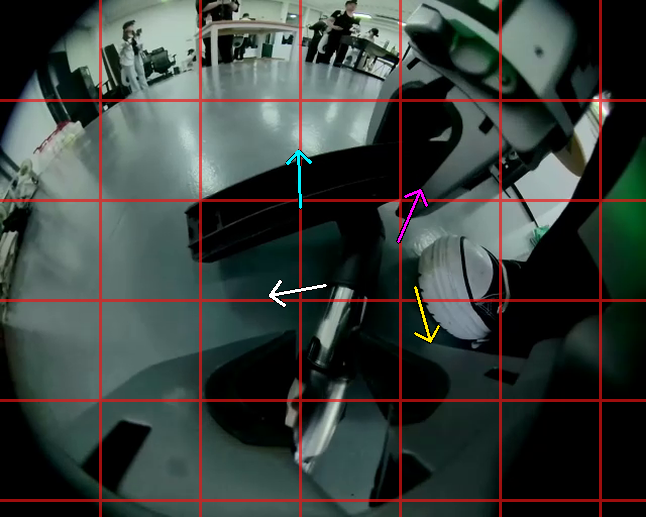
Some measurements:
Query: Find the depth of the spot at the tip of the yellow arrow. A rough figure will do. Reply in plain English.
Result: That's 6 inches.
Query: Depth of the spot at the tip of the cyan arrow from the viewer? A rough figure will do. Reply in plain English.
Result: That's 8 inches.
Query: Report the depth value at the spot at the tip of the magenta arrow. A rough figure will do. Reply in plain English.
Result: The spot at the tip of the magenta arrow sits about 4 inches away.
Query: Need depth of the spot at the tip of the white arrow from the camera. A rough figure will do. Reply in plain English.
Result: The depth is 5 inches.
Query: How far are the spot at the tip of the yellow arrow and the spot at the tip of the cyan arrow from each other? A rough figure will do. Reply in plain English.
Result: roughly 13 inches
